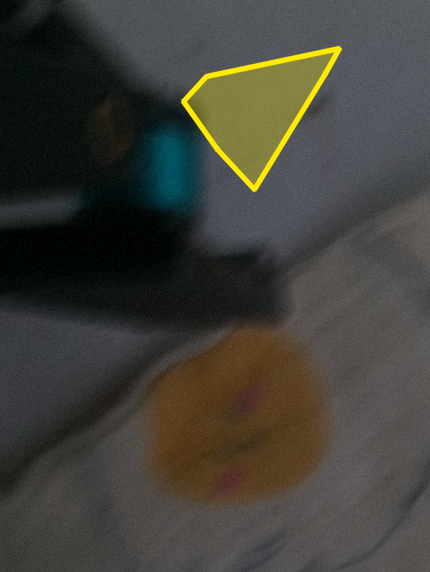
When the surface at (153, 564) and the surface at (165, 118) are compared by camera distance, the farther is the surface at (153, 564).
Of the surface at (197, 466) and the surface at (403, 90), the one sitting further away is the surface at (403, 90).
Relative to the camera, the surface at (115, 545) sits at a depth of 116 millimeters.
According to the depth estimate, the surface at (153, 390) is 120 millimeters from the camera.
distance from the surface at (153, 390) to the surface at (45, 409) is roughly 19 millimeters
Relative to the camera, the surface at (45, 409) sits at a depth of 111 millimeters.
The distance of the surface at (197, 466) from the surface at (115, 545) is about 20 millimeters.
